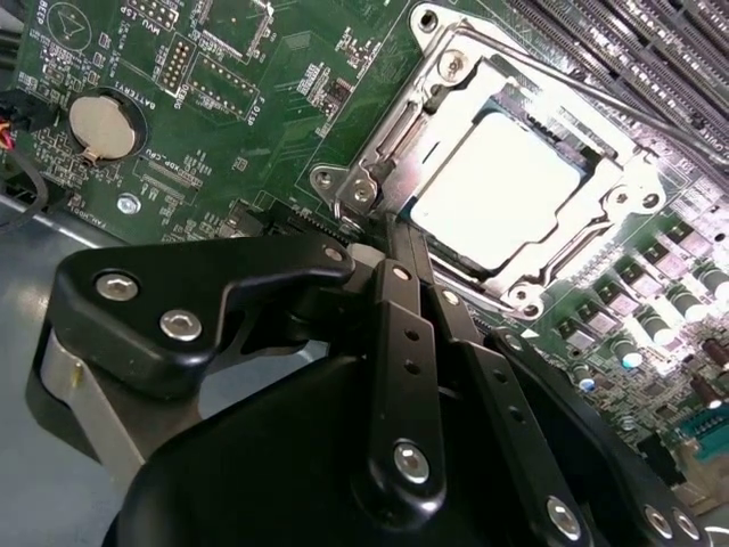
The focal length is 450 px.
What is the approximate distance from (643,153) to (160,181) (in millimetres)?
157

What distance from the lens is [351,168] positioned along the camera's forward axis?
0.14m

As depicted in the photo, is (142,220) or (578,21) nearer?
(578,21)

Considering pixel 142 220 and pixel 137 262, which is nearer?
pixel 137 262

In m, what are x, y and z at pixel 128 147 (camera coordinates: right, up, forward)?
(-0.074, 0.039, 0.141)

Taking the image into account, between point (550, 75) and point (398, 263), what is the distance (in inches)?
2.79

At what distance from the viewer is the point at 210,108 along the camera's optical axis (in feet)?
0.46

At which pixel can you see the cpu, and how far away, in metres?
(490, 187), 0.141 metres

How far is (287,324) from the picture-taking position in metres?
0.11

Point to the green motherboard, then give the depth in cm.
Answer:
[228, 125], 14.2 cm

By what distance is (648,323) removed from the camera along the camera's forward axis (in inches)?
6.82

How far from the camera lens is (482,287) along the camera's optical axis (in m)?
0.17

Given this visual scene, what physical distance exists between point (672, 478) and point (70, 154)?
26.9 centimetres

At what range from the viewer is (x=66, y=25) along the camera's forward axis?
129 millimetres

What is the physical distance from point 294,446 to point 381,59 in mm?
109

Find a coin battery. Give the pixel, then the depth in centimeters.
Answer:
[96,123], 13.7 centimeters

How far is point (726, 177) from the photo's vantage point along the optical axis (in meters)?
0.14

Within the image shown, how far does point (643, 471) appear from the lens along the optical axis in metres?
0.09

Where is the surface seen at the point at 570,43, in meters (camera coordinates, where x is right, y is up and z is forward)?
(0.058, 0.063, 0.124)

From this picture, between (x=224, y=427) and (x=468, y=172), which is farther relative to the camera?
(x=468, y=172)
